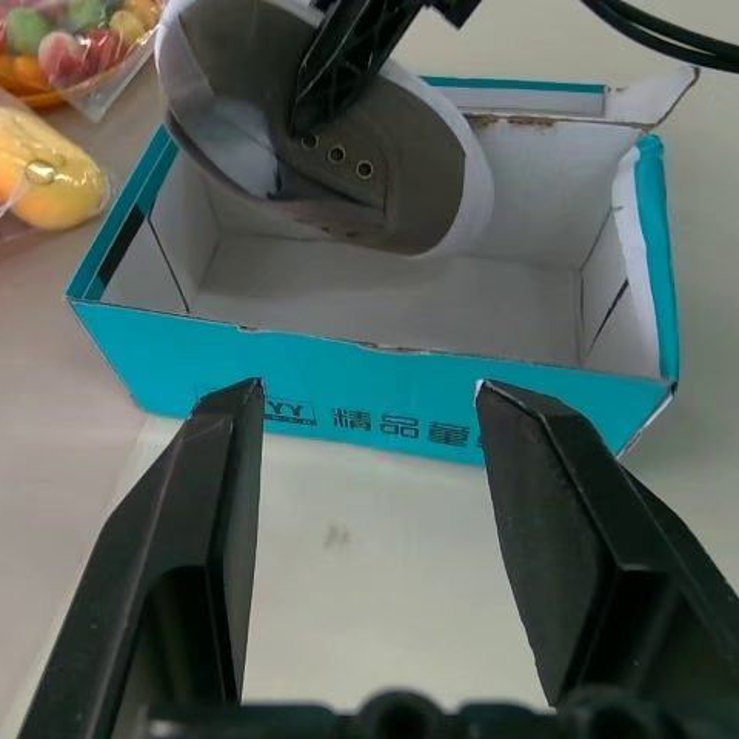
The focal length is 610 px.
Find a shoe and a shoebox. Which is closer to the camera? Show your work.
Shoe: at (394, 177), depth ~ 24.5 cm
Shoebox: at (196, 293), depth ~ 31.7 cm
Comparison: 24.5 < 31.7
Closer: shoe
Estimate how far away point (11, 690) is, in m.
0.24
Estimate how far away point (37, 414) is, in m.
0.30
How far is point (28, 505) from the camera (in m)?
0.28
